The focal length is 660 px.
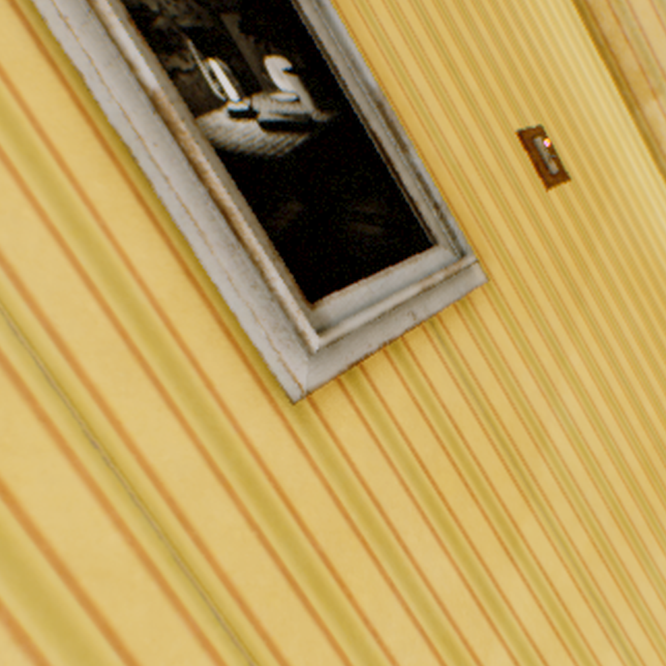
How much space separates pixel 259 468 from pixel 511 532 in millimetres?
632

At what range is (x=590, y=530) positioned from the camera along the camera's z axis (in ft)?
5.07

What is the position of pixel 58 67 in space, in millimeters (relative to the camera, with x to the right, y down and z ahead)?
(-392, -375, 1123)

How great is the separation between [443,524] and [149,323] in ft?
2.08

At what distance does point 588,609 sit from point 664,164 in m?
2.72

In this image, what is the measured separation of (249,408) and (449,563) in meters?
0.48

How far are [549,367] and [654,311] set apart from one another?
3.46 feet

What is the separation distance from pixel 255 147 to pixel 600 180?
1872 millimetres

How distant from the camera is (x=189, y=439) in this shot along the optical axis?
0.96m

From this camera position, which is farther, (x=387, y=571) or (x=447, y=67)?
(x=447, y=67)

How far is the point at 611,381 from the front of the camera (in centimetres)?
199

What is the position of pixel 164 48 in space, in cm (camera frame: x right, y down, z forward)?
(-27, -46, 127)

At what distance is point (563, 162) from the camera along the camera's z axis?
2479 millimetres

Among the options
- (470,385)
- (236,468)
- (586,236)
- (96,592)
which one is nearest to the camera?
(96,592)

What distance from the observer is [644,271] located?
2.63 metres

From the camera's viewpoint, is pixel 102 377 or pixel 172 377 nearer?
pixel 102 377

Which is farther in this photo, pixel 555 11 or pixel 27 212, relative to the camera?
pixel 555 11

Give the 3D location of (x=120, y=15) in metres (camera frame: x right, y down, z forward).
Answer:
(-0.32, -0.48, 1.21)

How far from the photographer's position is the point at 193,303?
108cm

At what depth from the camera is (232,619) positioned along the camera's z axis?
2.84ft

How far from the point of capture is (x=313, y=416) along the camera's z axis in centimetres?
112

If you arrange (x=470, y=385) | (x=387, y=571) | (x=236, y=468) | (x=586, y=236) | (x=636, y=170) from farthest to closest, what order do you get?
(x=636, y=170) → (x=586, y=236) → (x=470, y=385) → (x=387, y=571) → (x=236, y=468)

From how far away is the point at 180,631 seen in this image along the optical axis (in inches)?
32.1
